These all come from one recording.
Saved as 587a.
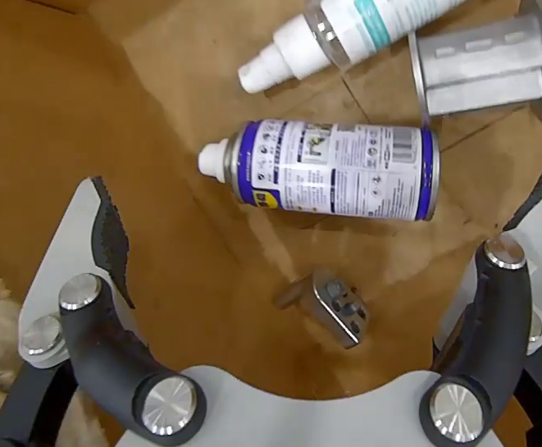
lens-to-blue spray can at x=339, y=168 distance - 0.171 m
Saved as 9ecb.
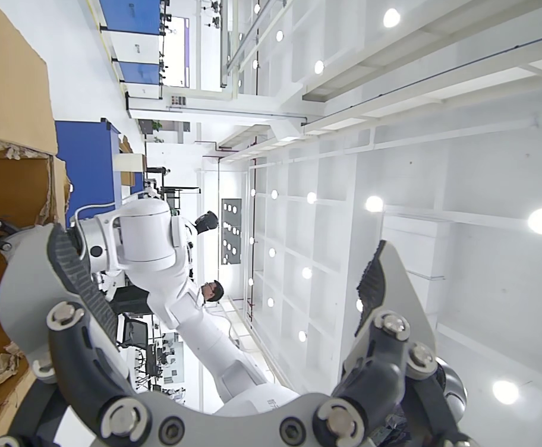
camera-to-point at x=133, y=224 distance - 0.391 m
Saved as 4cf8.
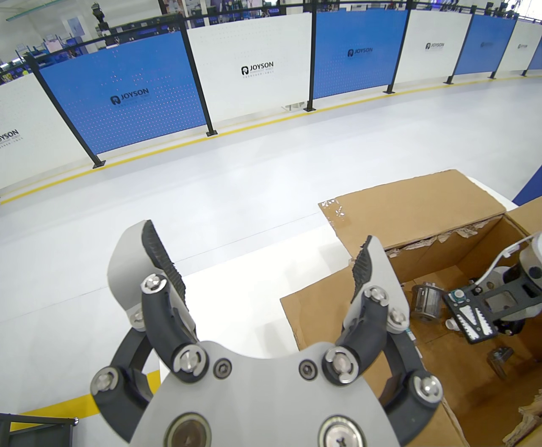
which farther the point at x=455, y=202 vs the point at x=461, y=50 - The point at x=461, y=50
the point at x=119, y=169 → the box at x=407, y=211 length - 2.817 m
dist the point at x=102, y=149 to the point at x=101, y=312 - 2.104 m
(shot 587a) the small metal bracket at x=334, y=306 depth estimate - 0.213 m
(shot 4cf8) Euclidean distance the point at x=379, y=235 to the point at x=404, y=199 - 0.100 m
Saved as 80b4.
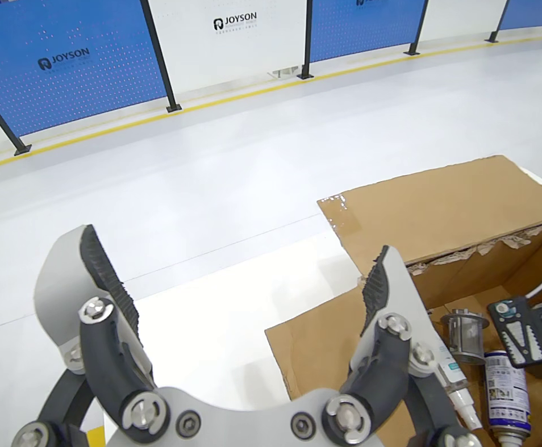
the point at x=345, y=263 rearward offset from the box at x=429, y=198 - 0.135 m
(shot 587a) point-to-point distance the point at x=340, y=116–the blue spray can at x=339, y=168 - 0.050 m
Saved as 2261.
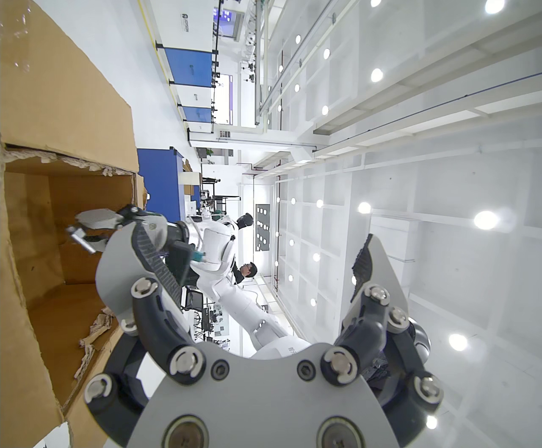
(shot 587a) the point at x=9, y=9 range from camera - 0.180 m
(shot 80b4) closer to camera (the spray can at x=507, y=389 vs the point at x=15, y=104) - The spray can at x=507, y=389
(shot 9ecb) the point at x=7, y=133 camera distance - 0.234 m
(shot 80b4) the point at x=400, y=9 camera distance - 2.961 m
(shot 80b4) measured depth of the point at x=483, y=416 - 0.333 m
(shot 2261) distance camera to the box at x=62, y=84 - 0.178 m
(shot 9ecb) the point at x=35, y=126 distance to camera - 0.299 m
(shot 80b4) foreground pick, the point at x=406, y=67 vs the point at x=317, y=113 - The point at x=317, y=113
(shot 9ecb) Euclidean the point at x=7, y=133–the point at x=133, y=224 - 0.188 m
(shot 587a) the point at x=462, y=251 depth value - 0.212 m
